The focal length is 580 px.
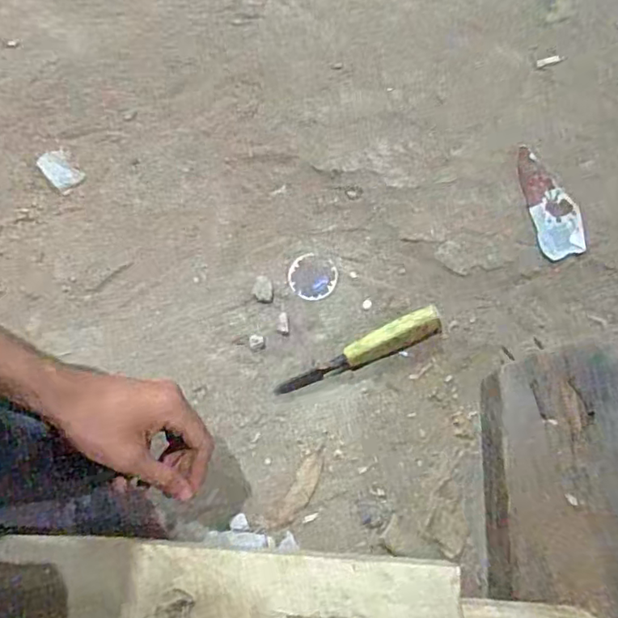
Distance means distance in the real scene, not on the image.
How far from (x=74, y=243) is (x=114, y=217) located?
0.172 ft

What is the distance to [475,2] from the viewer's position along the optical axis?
2.394 ft

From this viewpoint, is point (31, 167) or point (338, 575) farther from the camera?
point (31, 167)

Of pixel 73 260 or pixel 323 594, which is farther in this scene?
pixel 73 260

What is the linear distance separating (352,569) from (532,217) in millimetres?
421

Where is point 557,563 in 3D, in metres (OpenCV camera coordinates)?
(0.203, 0.207, 0.470)

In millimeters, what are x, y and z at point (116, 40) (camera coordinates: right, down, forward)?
(-235, -329, 706)

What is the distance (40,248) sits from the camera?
25.52 inches

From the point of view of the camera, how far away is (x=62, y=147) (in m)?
0.678

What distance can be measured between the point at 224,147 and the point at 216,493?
0.387 m

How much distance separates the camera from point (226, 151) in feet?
2.219

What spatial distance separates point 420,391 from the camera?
0.598m

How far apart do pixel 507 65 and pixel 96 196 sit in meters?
0.515

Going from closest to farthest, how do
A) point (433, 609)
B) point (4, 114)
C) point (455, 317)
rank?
point (433, 609) → point (455, 317) → point (4, 114)

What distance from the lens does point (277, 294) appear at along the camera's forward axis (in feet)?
2.066

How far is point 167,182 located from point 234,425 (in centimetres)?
29.2

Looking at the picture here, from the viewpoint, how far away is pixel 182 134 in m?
0.684

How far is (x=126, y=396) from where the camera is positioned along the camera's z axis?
0.437 m

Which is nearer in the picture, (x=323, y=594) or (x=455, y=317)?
(x=323, y=594)

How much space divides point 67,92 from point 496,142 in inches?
20.17

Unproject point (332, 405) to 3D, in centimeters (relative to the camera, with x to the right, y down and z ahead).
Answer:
(2.4, 9.9, 59.2)

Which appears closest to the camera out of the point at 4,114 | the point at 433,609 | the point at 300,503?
the point at 433,609

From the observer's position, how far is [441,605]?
41.6 cm
